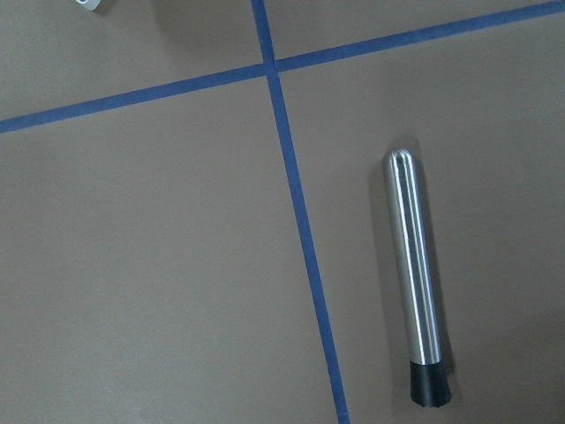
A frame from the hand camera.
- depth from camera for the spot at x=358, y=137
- Close to 33.3 cm.
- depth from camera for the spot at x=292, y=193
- Close to 33.8 cm.
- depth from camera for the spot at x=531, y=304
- Close to 34.8 cm.
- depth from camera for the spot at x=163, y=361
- Close to 35.5 cm.
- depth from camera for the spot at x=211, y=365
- Close to 35.5 cm.
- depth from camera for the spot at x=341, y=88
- Close to 32.9 cm.
